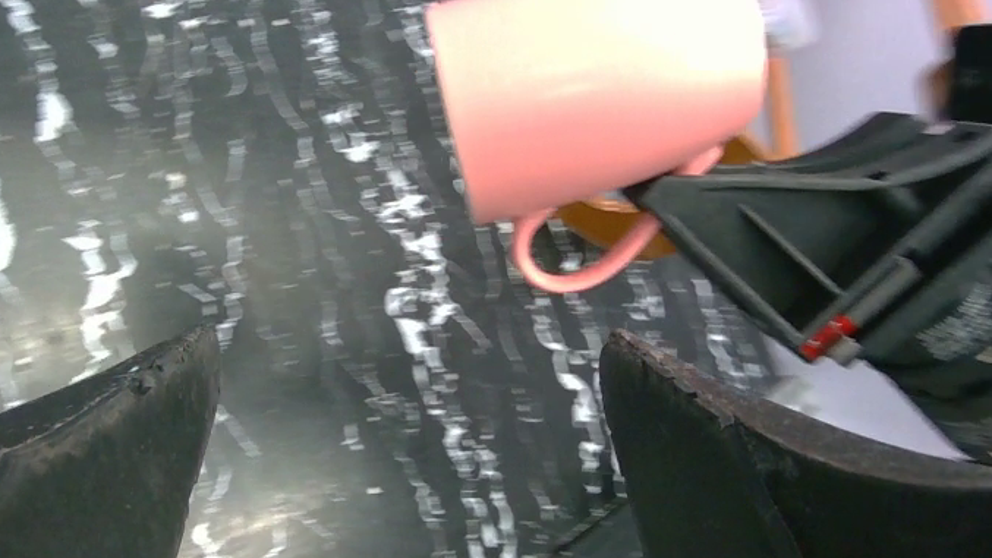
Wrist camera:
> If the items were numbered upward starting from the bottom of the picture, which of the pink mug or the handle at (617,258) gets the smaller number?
The handle
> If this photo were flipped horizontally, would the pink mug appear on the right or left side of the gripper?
Left
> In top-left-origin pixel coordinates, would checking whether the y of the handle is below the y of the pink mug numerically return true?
No
